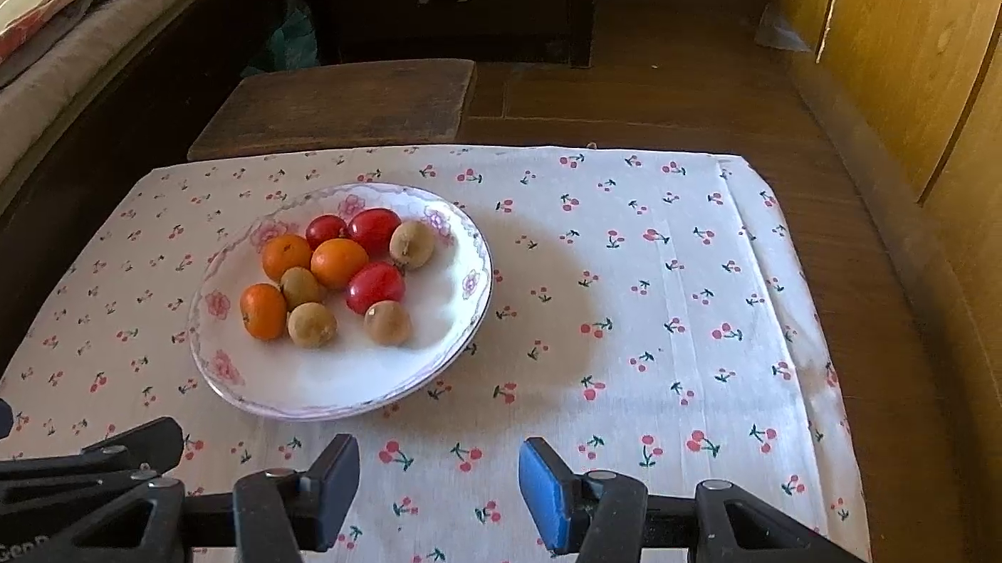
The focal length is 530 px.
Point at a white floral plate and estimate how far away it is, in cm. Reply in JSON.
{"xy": [355, 375], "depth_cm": 29.5}
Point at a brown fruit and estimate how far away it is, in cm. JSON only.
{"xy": [387, 320], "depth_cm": 29.2}
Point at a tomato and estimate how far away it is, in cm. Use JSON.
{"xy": [379, 282], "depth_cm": 30.8}
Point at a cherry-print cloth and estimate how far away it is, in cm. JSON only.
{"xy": [651, 333], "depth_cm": 29.3}
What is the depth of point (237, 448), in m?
0.281
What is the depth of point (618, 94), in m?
0.879
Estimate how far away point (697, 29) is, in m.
1.030
